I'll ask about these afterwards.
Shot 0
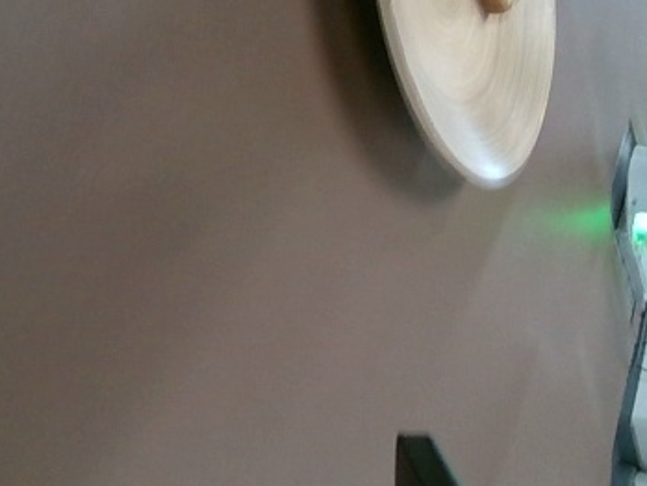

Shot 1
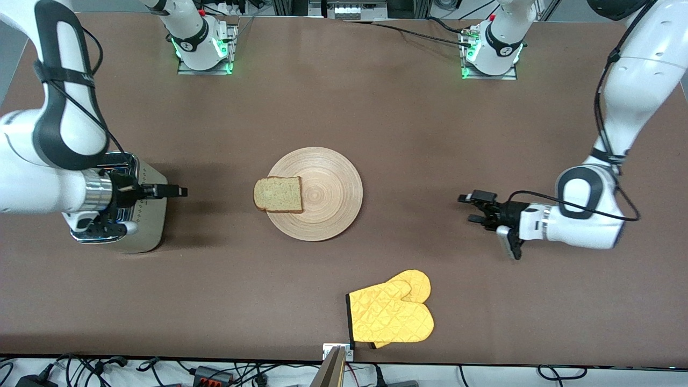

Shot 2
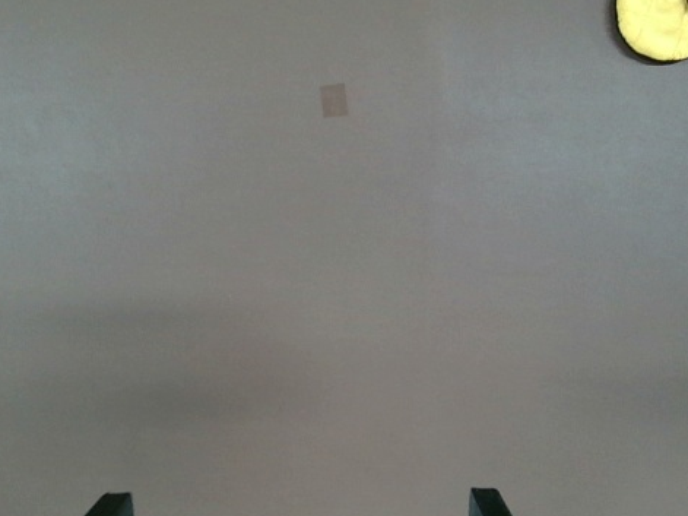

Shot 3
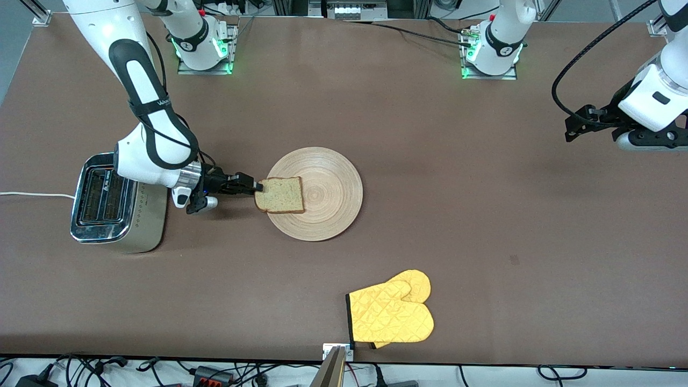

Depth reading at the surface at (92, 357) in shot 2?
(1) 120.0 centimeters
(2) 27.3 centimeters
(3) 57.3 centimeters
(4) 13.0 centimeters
3
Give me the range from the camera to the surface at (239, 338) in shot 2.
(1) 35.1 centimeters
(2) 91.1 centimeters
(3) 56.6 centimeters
3
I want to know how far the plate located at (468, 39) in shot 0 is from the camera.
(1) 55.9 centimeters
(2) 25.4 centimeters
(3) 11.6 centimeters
1
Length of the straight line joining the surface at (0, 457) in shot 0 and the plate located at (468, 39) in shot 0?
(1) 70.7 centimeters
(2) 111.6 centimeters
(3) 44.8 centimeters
3
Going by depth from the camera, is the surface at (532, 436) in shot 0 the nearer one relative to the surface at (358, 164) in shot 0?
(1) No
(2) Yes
1
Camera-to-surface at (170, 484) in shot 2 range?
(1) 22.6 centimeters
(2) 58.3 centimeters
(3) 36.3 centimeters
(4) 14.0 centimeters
2
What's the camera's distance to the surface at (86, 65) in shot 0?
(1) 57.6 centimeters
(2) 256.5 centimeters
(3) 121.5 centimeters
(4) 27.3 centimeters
4
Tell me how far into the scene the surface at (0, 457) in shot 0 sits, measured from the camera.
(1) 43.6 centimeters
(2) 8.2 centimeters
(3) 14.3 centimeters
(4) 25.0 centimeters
4
